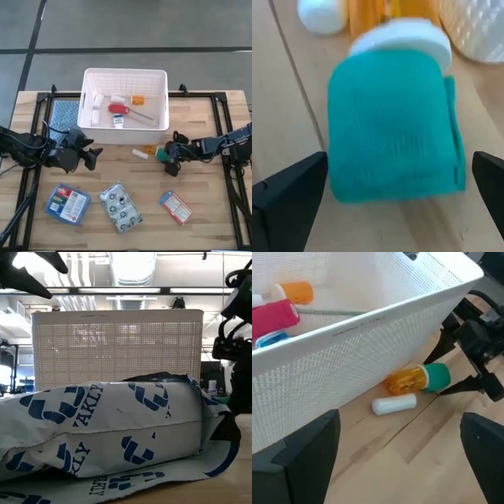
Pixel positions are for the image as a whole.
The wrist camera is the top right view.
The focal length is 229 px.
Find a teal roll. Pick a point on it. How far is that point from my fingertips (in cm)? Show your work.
Where the fingertips would meet: pixel (406, 164), depth: about 10.9 cm
Teal roll: pixel (393, 136), depth: about 8.2 cm
Ahead = object depth - fingertip depth = 8.2 - 10.9 = -2.7 cm
Right of the fingertips: about -0.7 cm
Down from the fingertips: about -1.5 cm
Straight-line distance = sqrt(ahead^2 + right^2 + down^2) = sqrt((-2.7)^2 + (-0.7)^2 + (-1.5)^2) = 3.2 cm
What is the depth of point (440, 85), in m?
0.09
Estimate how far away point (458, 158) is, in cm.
8.8
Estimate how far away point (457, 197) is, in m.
0.12
